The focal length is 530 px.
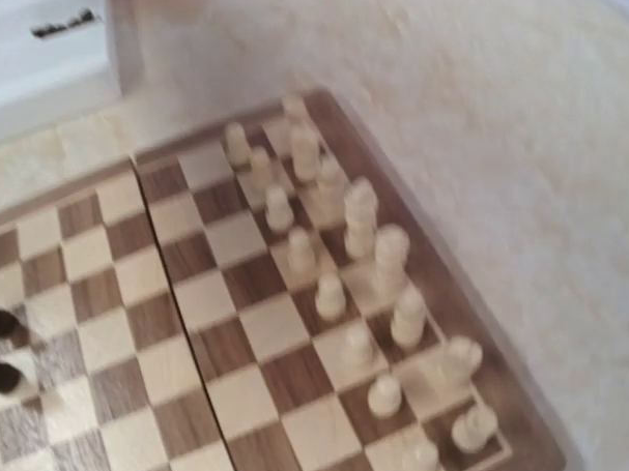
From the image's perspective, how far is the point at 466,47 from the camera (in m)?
0.425

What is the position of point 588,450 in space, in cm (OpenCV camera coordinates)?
(14.4, 11.4, 24.9)

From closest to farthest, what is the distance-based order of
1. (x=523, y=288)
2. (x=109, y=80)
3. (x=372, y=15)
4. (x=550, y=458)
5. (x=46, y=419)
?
(x=550, y=458) < (x=46, y=419) < (x=523, y=288) < (x=109, y=80) < (x=372, y=15)

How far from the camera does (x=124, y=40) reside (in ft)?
1.521

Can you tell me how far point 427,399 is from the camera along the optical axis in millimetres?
247

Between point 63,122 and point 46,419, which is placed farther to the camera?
point 63,122

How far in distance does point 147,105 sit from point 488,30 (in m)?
0.299

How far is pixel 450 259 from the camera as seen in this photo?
31.7 cm

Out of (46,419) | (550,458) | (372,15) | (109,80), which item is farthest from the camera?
(372,15)

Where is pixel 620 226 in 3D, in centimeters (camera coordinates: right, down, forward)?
(20.2, -0.6, 32.1)

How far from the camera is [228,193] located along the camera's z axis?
0.323 metres

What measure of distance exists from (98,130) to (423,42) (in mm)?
278

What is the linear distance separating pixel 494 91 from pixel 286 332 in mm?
256

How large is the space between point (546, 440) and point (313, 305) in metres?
0.136

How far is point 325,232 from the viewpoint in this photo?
303 mm

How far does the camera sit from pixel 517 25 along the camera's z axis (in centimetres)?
43.9

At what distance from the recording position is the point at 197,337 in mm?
272

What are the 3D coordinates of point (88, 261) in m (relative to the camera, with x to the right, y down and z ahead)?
(-0.136, 0.015, 0.303)

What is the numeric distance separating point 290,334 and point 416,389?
6.9 centimetres

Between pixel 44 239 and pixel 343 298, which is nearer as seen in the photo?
pixel 343 298

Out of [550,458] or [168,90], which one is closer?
[550,458]

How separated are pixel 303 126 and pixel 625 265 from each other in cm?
22.3

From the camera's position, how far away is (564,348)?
0.280 metres
